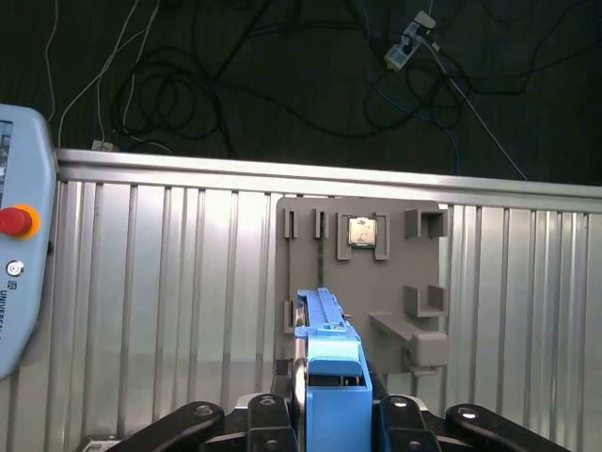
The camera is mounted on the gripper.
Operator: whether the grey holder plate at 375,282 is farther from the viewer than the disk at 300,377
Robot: Yes
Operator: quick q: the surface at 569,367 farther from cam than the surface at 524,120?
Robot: No
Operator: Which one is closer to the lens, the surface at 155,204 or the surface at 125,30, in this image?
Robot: The surface at 155,204
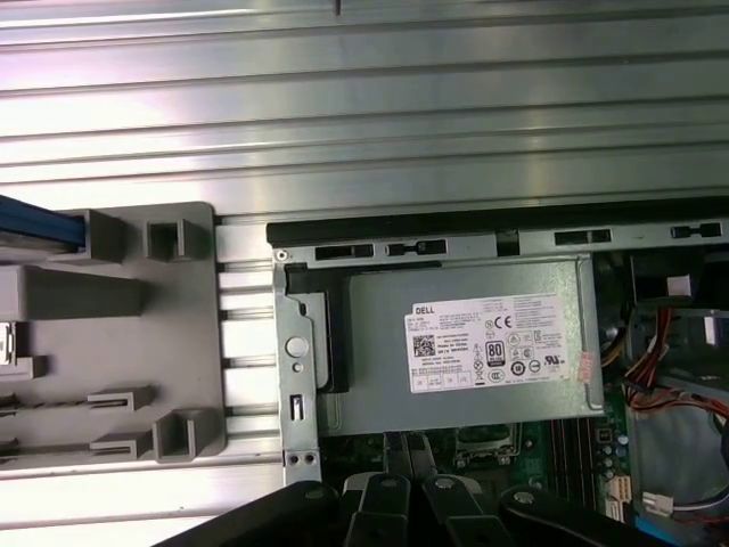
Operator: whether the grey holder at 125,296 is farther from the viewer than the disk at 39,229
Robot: Yes
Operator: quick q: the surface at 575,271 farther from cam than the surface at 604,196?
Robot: No
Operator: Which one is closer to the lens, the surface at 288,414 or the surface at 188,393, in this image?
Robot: The surface at 288,414
